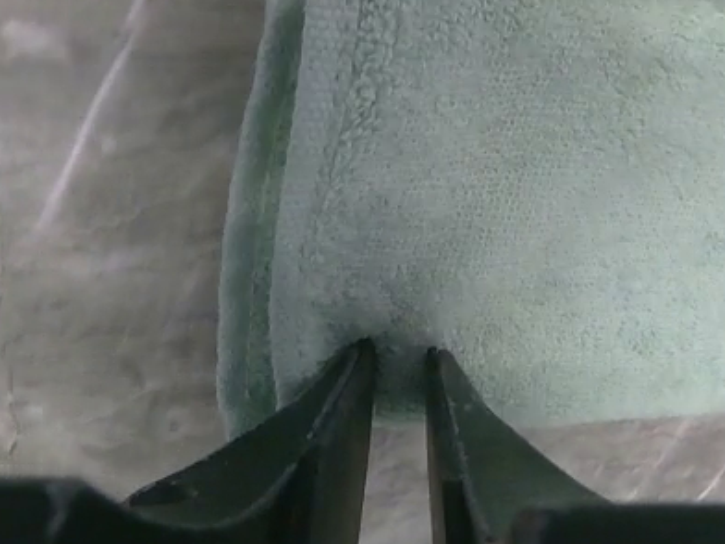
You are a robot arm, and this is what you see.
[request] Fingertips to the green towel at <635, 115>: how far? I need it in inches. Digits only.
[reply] 2.8
